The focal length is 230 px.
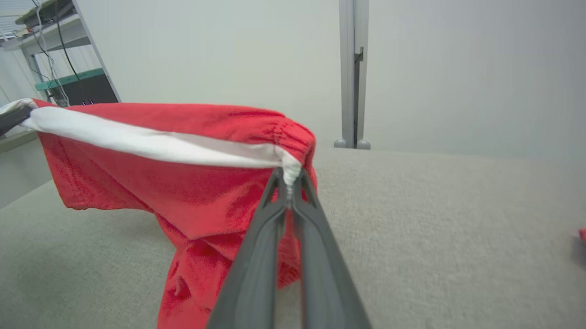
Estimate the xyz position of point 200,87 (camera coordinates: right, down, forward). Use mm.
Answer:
(-331, -267, 803)

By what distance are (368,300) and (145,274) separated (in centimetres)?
21.5

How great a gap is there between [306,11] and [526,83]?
544 millimetres

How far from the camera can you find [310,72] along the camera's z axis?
646 mm

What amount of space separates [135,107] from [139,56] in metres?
0.922

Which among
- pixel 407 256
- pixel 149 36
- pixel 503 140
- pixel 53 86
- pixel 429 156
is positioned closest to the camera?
pixel 407 256

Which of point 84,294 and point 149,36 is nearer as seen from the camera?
point 84,294

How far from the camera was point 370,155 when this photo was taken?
0.378m

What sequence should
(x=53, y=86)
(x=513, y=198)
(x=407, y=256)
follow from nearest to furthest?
1. (x=407, y=256)
2. (x=513, y=198)
3. (x=53, y=86)

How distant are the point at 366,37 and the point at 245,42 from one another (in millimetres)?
347

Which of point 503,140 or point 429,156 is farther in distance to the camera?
point 503,140

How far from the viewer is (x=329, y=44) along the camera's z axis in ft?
1.940

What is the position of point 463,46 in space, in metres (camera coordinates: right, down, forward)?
(0.391, -0.262, 0.493)

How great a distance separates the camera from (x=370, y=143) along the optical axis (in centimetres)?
69.4

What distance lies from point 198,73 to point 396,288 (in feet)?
2.740

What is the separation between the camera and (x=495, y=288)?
0.170 meters

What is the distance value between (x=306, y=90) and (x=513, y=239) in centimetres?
57.8

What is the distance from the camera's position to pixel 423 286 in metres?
0.178

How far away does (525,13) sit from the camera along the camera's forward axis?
423mm

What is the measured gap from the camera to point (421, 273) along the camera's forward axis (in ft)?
0.616

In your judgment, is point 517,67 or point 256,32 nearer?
point 517,67

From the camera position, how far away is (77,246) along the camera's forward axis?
267mm

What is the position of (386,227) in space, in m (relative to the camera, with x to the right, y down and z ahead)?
(0.100, 0.069, 0.234)
